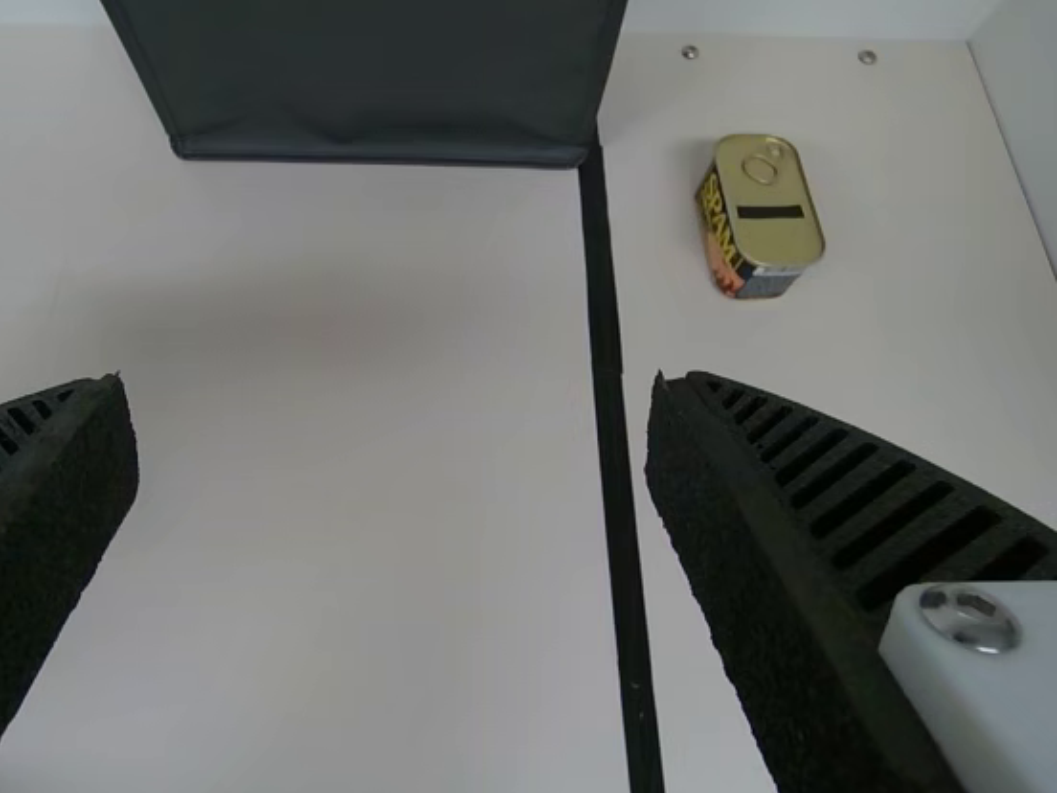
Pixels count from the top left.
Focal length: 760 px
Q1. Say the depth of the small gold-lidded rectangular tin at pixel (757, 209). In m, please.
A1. about 0.465 m

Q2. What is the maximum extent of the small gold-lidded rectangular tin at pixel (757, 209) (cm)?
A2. about 10.6 cm

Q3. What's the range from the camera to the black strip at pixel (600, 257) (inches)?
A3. about 19.7 in

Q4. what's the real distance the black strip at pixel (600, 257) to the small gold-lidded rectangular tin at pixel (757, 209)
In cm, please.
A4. about 10.1 cm

